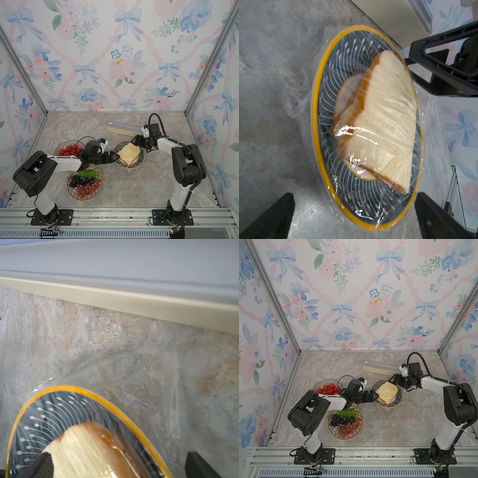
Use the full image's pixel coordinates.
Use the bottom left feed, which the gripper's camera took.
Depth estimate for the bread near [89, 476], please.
4.7 inches.
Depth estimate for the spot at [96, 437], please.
4.9 inches.
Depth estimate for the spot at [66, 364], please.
7.7 inches.
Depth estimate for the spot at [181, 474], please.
4.7 inches.
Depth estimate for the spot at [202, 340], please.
4.6 inches.
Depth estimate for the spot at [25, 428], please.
7.0 inches.
